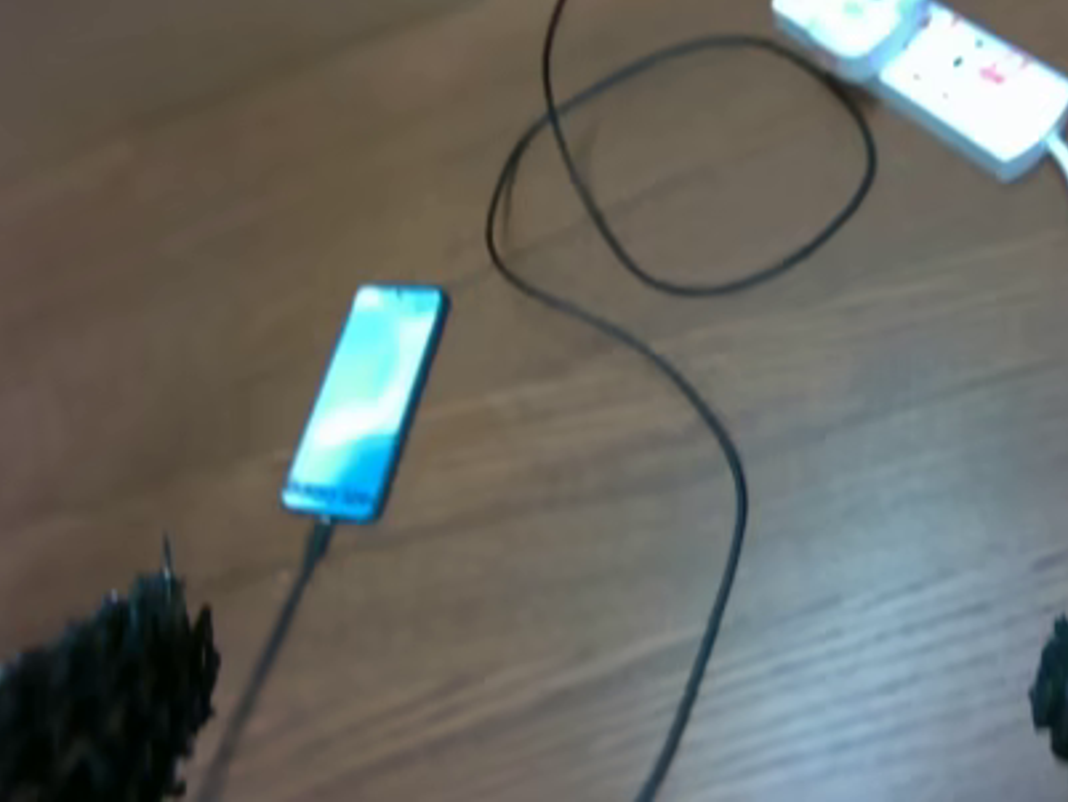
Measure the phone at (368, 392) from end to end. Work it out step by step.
Real span ≈ 15.9 cm
Edges: (327, 515), (404, 285)
Span in pixels = sqrt((404 - 327)^2 + (515 - 285)^2) = 243 px
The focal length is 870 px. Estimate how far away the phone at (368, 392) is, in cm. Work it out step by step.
Distance = focal length * real span / span in pixels = 870 * 15.9 / 243 = 56.9 cm
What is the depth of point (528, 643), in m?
0.464
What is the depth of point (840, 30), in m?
0.510
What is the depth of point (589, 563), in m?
0.472
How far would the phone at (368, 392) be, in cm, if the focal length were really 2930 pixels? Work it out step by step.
Distance = focal length * real span / span in pixels = 2930 * 15.9 / 243 = 191.7 cm
